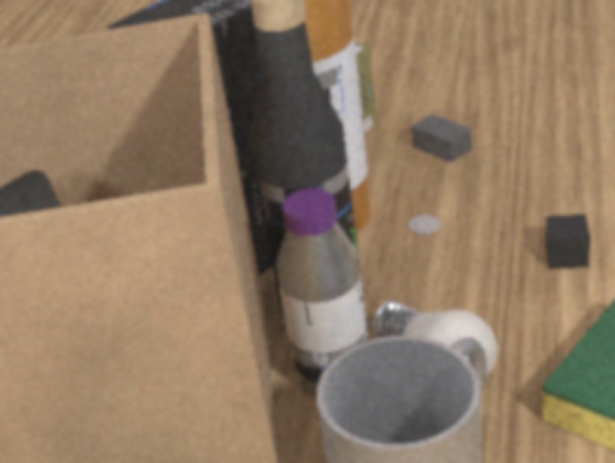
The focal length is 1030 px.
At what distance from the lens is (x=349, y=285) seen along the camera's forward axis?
24.05 inches

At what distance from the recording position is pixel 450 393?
57.0 centimetres

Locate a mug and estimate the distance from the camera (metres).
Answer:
(397,408), 0.595 metres

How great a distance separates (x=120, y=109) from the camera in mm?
646

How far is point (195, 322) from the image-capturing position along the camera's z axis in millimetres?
501

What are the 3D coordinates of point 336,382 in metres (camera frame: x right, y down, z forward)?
(0.016, 0.082, 0.559)

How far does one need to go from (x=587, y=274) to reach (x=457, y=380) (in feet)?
0.686

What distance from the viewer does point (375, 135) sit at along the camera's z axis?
91.9 cm

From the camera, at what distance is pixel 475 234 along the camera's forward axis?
780 mm

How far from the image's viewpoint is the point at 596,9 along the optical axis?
3.497 feet

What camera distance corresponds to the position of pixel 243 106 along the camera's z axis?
699 mm

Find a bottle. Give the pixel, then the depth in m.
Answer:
[318, 287], 0.602 m

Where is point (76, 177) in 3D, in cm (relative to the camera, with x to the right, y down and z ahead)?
(-15.1, -3.5, 67.0)

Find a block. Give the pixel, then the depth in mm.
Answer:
[567,241], 720 mm
